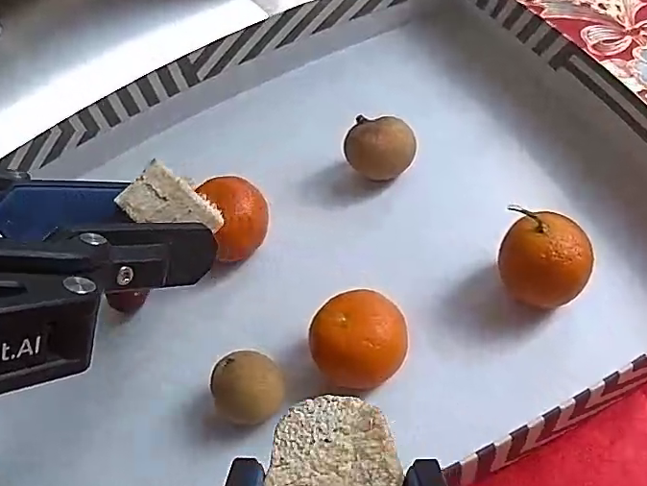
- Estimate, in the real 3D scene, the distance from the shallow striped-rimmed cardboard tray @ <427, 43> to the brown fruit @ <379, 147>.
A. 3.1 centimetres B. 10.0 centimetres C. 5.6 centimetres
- B. 10.0 centimetres
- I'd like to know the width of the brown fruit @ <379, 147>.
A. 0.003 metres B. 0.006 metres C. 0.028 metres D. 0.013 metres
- C. 0.028 metres
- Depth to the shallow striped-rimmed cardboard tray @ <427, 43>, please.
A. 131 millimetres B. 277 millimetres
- B. 277 millimetres
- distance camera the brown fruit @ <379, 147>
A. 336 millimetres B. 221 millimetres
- B. 221 millimetres
